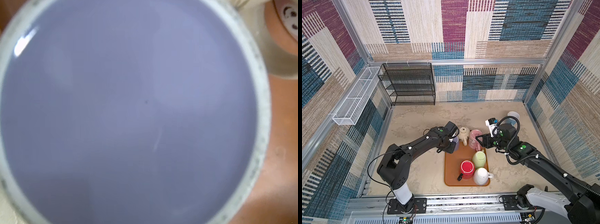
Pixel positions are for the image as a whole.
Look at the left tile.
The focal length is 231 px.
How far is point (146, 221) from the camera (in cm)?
6.2
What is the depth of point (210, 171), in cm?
6.2
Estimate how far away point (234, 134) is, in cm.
6.1
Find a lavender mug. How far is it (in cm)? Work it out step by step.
Location: (126, 111)
Edge pixels: (5, 190), (249, 34)
Size in pixels = √((249 − 5)² + (190 − 34)²) = 290 px
Real size ≈ 7.2 cm
Depth = focal length × real size ÷ size in pixels = 231 × 7.2 ÷ 290 = 5.7 cm
